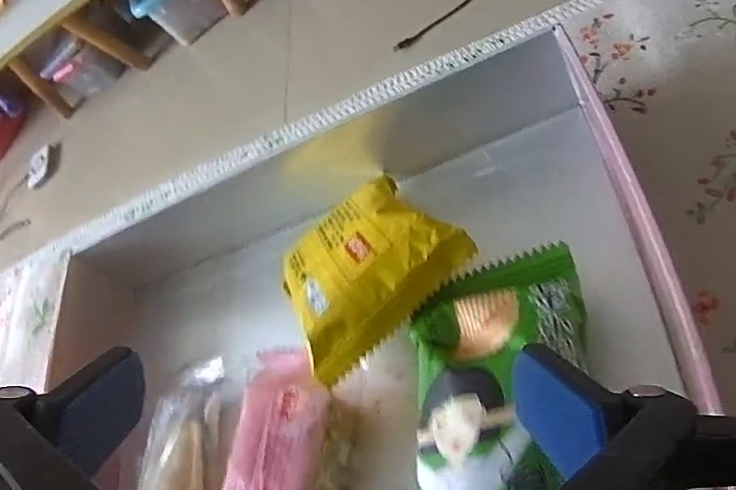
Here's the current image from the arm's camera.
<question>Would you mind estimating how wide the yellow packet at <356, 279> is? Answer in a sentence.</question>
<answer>The yellow packet at <356, 279> has a width of 5.4 cm.</answer>
